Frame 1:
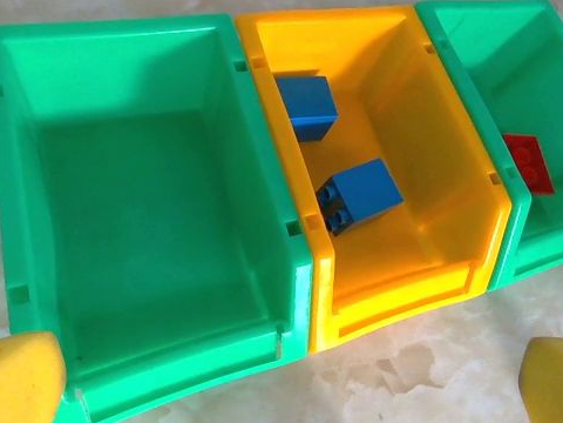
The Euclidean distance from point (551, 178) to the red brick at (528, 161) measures 25 mm.
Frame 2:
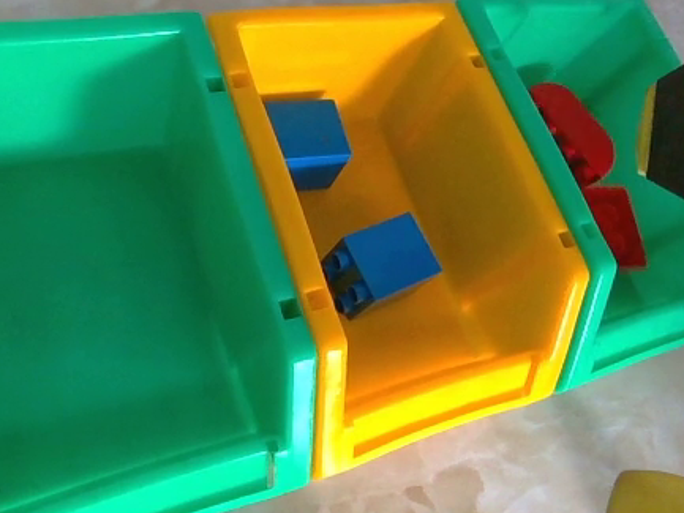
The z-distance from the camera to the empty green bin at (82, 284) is 257 mm.
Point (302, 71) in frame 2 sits 282 mm from the camera.
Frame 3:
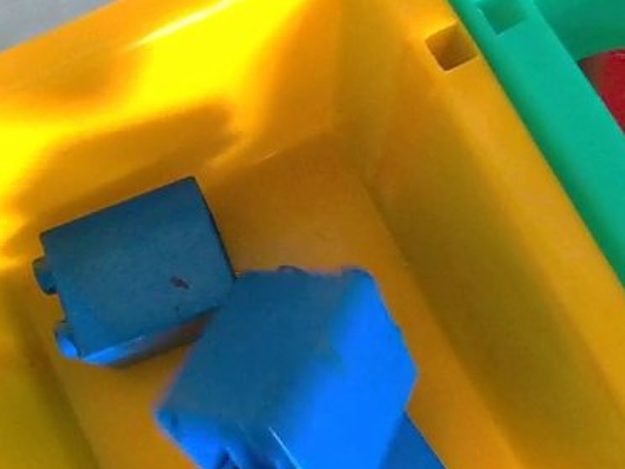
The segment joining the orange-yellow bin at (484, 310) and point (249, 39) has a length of 74 mm.
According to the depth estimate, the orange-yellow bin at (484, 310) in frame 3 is 142 mm from the camera.
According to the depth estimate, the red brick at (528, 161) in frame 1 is 337 mm from the camera.
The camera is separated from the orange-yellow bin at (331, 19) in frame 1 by 261 mm.
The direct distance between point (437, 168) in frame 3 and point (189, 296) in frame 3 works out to 61 mm.
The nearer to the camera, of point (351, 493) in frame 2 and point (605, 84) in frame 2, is point (351, 493) in frame 2.
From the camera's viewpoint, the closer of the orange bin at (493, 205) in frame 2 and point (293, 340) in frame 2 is point (293, 340) in frame 2.
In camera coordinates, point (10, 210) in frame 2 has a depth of 257 mm.
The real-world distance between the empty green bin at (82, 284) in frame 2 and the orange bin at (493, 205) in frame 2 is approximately 182 mm.
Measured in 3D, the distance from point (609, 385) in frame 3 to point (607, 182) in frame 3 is 32 mm.
